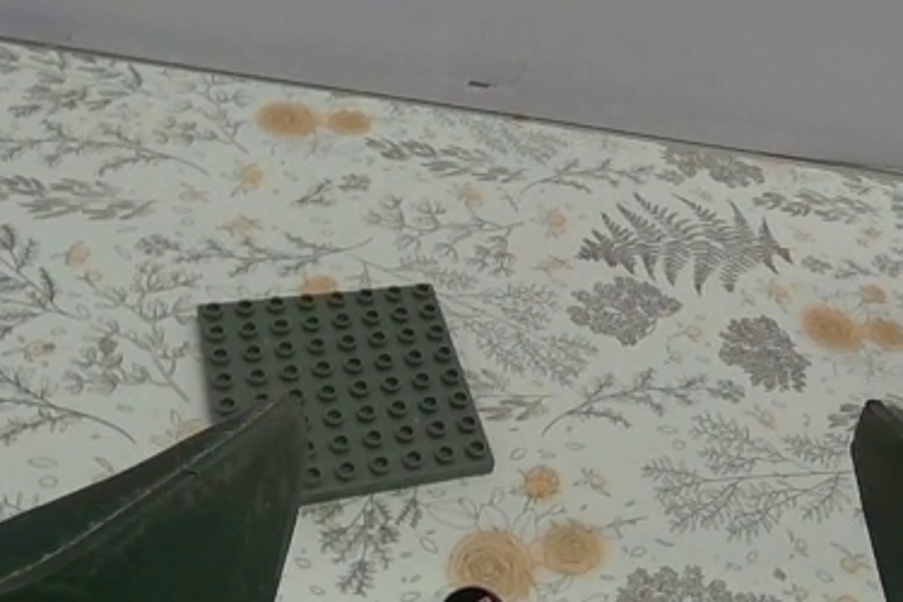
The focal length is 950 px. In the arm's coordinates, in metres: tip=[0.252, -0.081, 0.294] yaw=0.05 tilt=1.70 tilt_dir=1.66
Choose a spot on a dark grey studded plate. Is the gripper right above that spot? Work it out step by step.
Dark grey studded plate: at (364, 357)
Spot straight below the gripper: below the picture
Error right in the picture ≈ -0.054 m
Error up in the picture ≈ 0.250 m
Picture right, in the arm's axes = (cos(yaw), sin(yaw)) = (cos(0.05), sin(0.05)) = (0.999, 0.050)
Picture up, in the arm's axes = (-sin(yaw), cos(yaw)) = (-0.050, 0.999)
Move = error right * picture right + error up * picture up = -0.054 * (0.999, 0.050) + 0.250 * (-0.050, 0.999) = (-0.066, 0.247) m
New position = tip + move = (0.252, -0.081) + (-0.066, 0.247) = (0.186, 0.166) m
Distance to move = sqrt((-0.066)^2 + 0.247^2) = 0.256 m
Lined up (within 0.02 m)? 0.256 >= 0.02, so no
